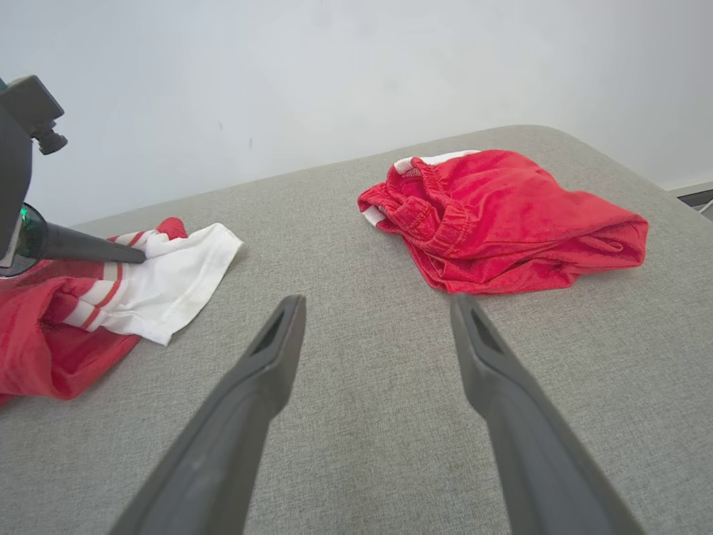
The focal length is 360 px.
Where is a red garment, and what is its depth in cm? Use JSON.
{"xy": [506, 235], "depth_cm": 23.5}
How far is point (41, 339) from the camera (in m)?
0.206
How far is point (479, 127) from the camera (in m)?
0.639
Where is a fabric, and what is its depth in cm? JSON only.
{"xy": [695, 362], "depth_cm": 20.6}
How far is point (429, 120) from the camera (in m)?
0.614
